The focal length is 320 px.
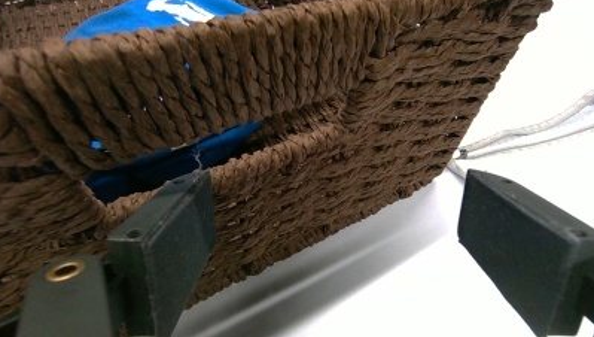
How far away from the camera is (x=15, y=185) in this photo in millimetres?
69

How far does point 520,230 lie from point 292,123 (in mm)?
176

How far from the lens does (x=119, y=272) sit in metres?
0.06

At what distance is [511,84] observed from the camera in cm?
27.6

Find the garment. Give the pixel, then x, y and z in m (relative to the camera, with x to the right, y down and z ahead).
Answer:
[173, 8], at (-0.070, -0.091, 0.185)

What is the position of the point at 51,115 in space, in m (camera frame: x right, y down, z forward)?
(-0.046, -0.010, 0.061)

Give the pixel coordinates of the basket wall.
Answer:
(301, 126)

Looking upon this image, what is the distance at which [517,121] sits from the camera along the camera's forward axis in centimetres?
24.3

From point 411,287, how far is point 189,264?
0.391 ft

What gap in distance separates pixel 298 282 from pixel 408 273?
5.6 centimetres

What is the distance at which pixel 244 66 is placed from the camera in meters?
0.07

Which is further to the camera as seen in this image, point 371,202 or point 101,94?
point 371,202

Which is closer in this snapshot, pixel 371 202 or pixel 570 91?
pixel 371 202

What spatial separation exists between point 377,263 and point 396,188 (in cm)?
4.1

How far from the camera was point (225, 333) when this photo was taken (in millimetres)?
142

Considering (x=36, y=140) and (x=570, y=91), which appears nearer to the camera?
(x=36, y=140)

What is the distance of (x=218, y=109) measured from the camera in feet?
0.25

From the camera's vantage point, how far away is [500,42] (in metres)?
0.13

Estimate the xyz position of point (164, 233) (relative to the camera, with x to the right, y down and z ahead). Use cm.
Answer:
(-2.7, 1.3, 6.5)
